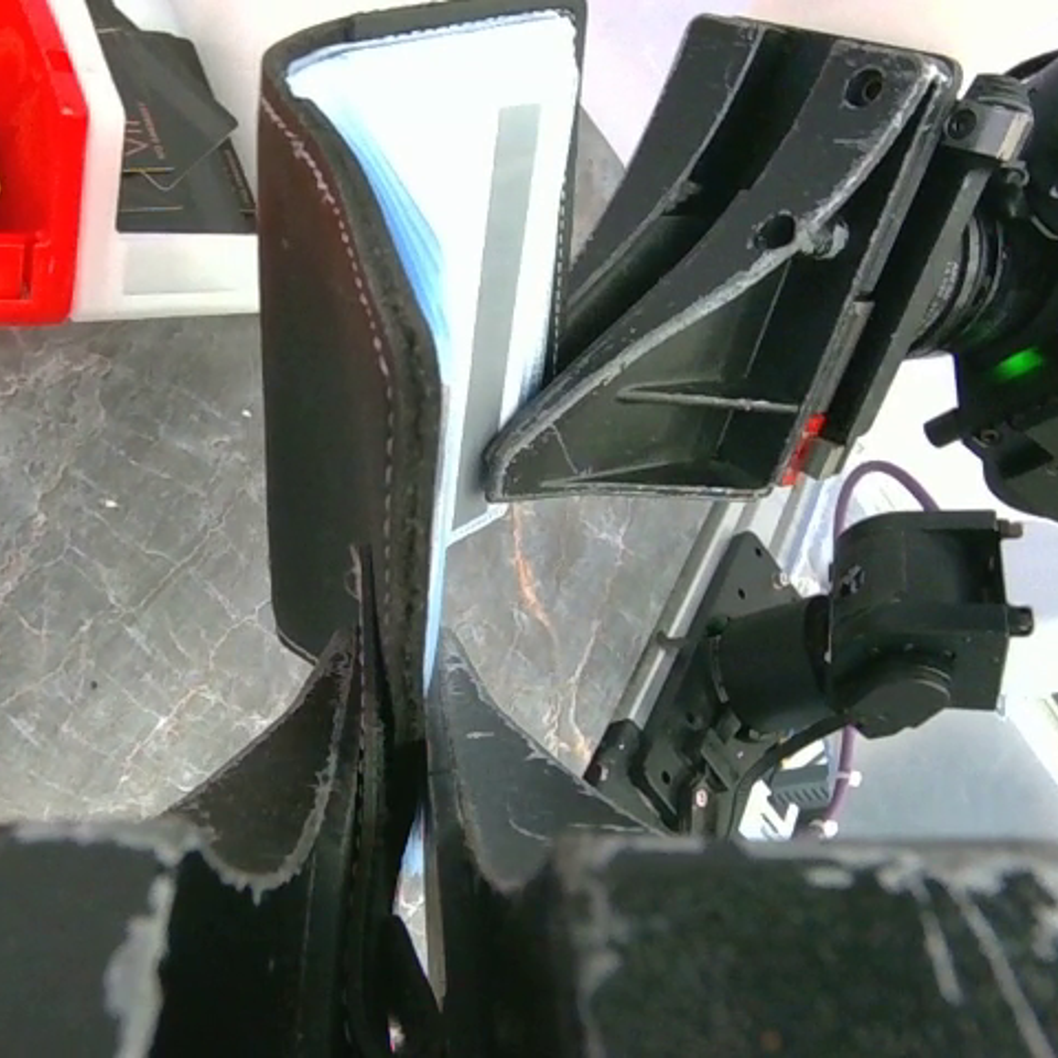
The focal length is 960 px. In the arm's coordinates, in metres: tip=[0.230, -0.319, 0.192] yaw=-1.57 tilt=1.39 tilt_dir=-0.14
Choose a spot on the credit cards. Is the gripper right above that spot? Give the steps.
Credit cards: pixel (514, 287)
Where the gripper would land: (44, 819)
Offset right in the image ≈ 0.019 m
Offset up in the image ≈ 0.073 m
Image right, in the arm's axes = (cos(yaw), sin(yaw)) = (cos(-1.57), sin(-1.57)) = (0.001, -1.000)
Image up, in the arm's axes = (-sin(yaw), cos(yaw)) = (1.000, 0.001)
Move = offset right * image right + offset up * image up = 0.019 * (0.001, -1.000) + 0.073 * (1.000, 0.001) = (0.073, -0.019) m
Target = tip + move = (0.230, -0.319) + (0.073, -0.019) = (0.303, -0.338) m
Length of the move = sqrt(0.073^2 + (-0.019)^2) = 0.075 m
Lined up (within 0.02 m)? 0.075 >= 0.02, so no
